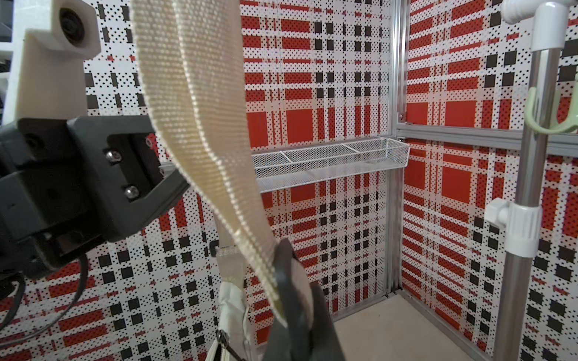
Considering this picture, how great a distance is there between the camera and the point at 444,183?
587 mm

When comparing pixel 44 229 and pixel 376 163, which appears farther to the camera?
pixel 376 163

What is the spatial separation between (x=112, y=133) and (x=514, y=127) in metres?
0.594

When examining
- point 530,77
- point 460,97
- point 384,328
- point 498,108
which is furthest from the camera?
point 384,328

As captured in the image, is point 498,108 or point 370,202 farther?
point 370,202

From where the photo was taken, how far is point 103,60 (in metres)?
0.431

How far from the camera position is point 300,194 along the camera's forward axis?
2.070ft

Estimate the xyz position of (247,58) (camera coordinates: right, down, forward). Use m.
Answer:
(-0.085, -0.239, 0.514)

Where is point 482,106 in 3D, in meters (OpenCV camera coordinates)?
(0.388, -0.139, 0.478)

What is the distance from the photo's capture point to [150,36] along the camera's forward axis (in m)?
0.075

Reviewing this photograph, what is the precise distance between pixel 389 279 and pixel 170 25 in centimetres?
85.8

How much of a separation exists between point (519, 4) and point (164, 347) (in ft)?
2.603

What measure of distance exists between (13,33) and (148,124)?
0.079 m

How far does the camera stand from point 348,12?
0.569 meters

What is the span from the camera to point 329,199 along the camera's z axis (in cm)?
66.7

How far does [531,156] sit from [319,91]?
426 mm

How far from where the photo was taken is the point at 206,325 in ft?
2.002

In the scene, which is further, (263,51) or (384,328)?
(384,328)

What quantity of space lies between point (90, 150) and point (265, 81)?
0.439 meters

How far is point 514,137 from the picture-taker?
0.414 meters

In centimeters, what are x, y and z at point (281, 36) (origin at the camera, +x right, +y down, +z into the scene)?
(-1.4, -29.2, 52.6)

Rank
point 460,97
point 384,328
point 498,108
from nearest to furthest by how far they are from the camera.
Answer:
1. point 498,108
2. point 460,97
3. point 384,328

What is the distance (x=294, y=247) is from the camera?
65.9cm
